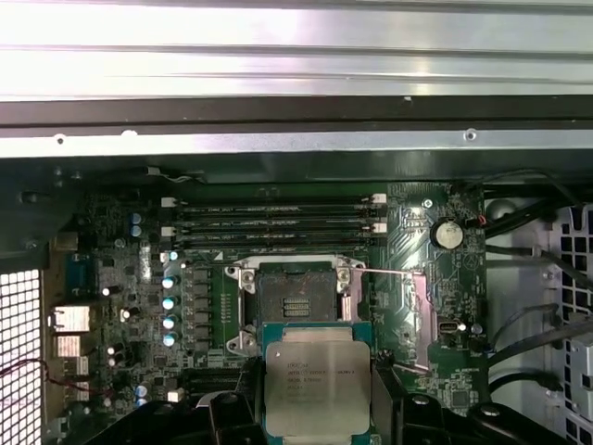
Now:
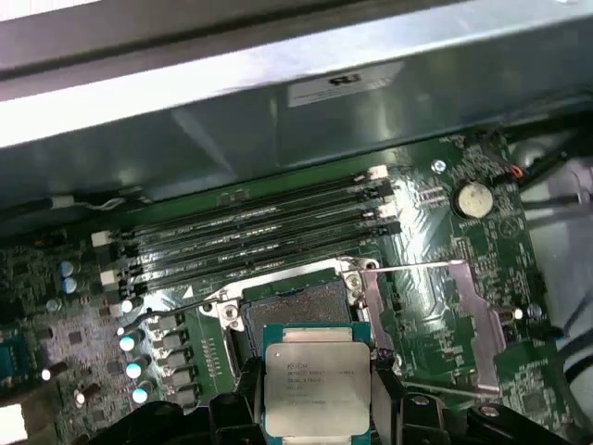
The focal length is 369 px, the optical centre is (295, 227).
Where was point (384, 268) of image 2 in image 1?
[368, 269]
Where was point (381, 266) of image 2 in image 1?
[366, 267]
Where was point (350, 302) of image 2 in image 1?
[338, 290]
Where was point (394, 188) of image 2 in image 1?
[389, 212]
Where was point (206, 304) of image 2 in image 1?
[230, 268]
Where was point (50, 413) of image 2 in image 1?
[100, 321]
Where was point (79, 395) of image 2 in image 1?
[125, 312]
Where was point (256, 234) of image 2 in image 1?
[279, 224]
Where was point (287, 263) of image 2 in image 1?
[297, 251]
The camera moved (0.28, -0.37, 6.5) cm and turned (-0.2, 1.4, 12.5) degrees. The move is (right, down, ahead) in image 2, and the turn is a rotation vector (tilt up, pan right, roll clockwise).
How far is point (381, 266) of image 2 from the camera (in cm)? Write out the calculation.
In image 1: (366, 267)
Lens distortion: small
Without the rotation = (366, 267) rotated by (0.2, -1.4, -12.5) degrees = (364, 250)
Disparity in x = 364 − 381 = -17 px
Pixels from centre = 364 − 295 = 69 px
Depth = (focal length × move right − pixels from centre × move ahead) ÷ disparity = (369 × 0.28 − 69 × 6.5) ÷ (-17) = (103.32 − 448.5) ÷ (-17) = -345.18 ÷ (-17) = 20.3 cm
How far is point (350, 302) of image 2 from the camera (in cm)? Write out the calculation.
In image 1: (338, 290)
Lens distortion: small
Without the rotation = (338, 290) rotated by (0.2, -1.4, -12.5) degrees = (341, 279)
Disparity in y = 279 − 302 = -23 px
Pixels from centre = 279 − 227 = 52 px
Depth = (focal length × move down − pixels from centre × move ahead) ÷ disparity = (369 × (-0.37) − 52 × 6.5) ÷ (-23) = (-136.53 − 338) ÷ (-23) = -474.53 ÷ (-23) = 20.6 cm
